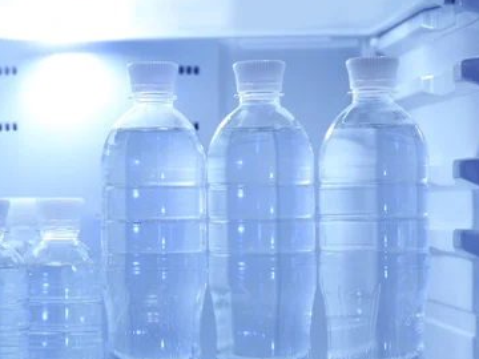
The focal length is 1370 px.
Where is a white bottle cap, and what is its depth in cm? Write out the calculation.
Pixel: (258, 76)
Opposite edges: (234, 76), (284, 75)
Apparent span = √((284 − 234)² + (76 − 75)²) = 50 px
Actual span ≈ 3.1 cm
Depth = focal length × actual span / apparent span = 1370 × 3.1 / 50 = 84.9 cm
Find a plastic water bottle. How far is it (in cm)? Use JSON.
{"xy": [375, 269], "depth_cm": 87.6}
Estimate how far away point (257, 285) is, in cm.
87.2
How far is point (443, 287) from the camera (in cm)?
92.0
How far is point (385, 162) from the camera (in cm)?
87.3
